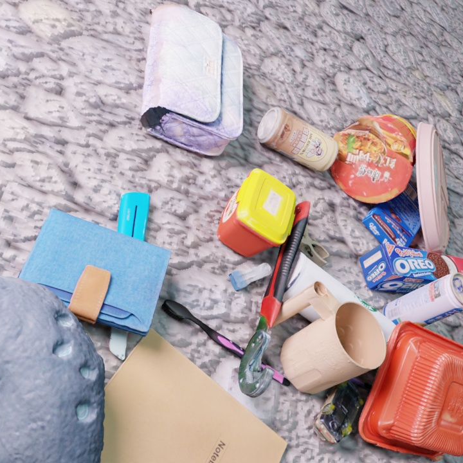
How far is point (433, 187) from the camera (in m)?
0.981
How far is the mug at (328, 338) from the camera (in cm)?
71.0
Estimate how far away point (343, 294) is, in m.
0.751
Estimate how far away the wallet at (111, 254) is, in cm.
59.4
